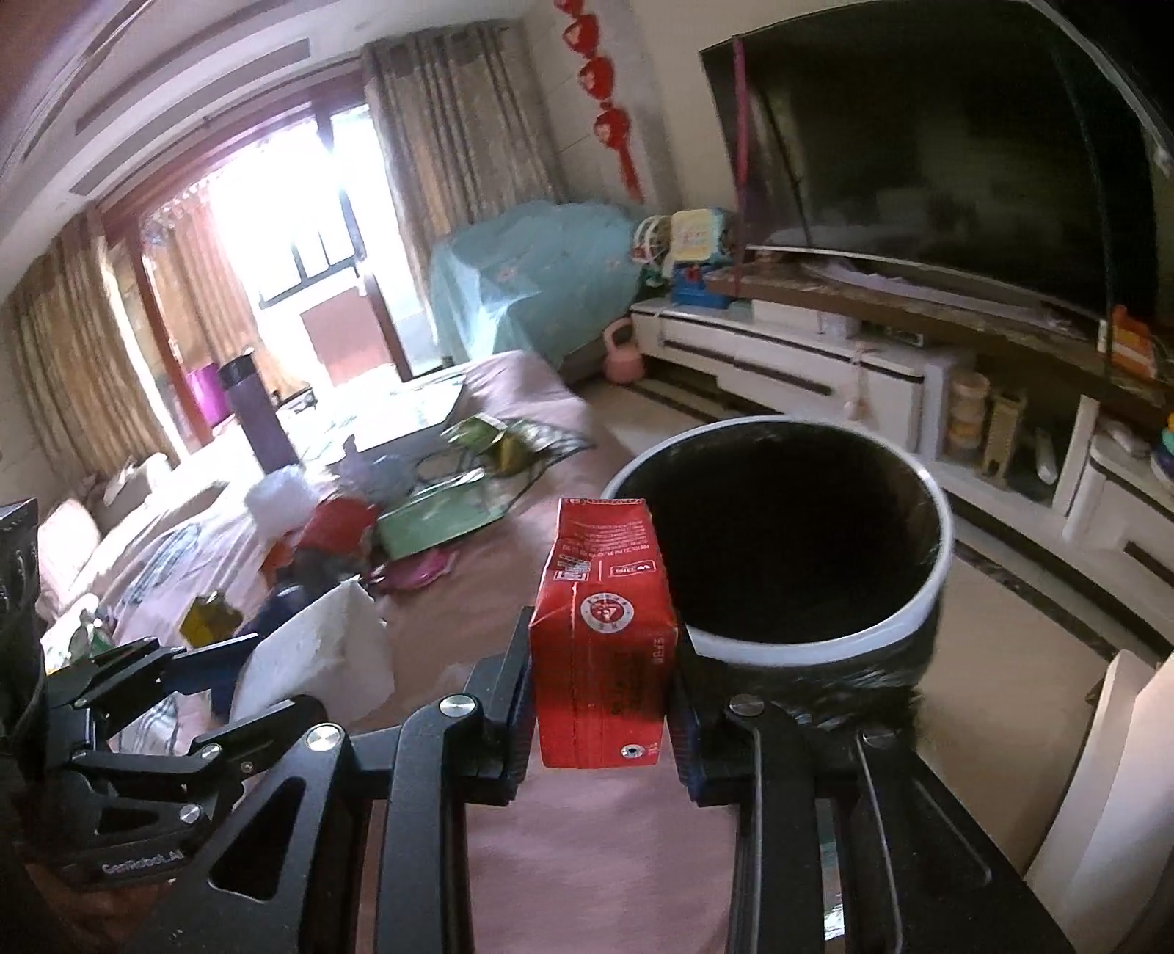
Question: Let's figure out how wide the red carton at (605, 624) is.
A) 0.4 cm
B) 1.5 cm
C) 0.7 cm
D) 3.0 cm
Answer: D

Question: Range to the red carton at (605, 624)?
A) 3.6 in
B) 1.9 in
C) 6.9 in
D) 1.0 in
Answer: A

